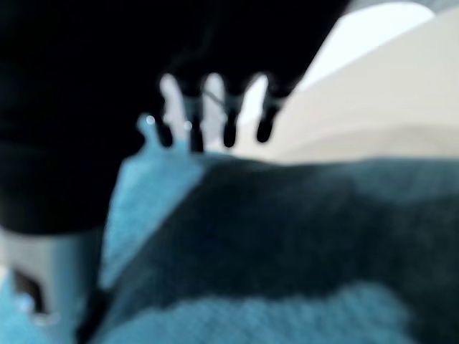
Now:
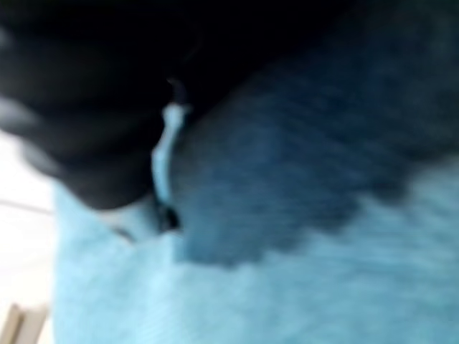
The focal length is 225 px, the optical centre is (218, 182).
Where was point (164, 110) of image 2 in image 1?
moved
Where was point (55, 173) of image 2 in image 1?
moved
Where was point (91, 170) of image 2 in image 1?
on the gripper
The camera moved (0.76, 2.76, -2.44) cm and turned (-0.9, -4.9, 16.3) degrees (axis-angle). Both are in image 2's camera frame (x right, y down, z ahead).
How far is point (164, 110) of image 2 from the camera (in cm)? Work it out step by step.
In image 1: it moved, so can't triangulate
Depth ~ 7.2 cm
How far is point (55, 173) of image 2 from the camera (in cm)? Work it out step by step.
In image 1: it moved, so can't triangulate
Depth ~ 5.9 cm
